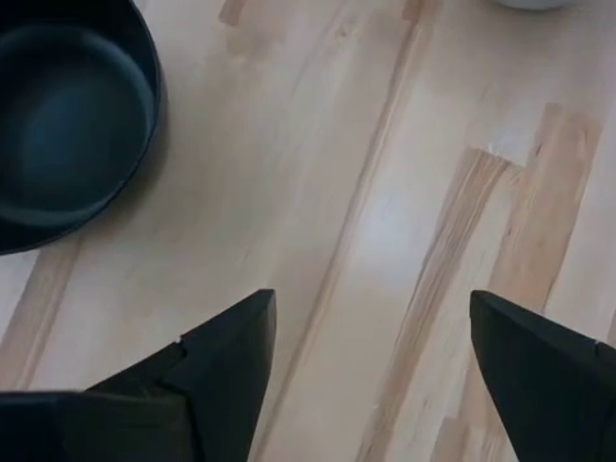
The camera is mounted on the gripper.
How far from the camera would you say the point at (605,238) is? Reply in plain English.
I'd estimate 0.293 metres.

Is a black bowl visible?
Yes

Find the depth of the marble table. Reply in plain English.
I don't see any marble table in this image.

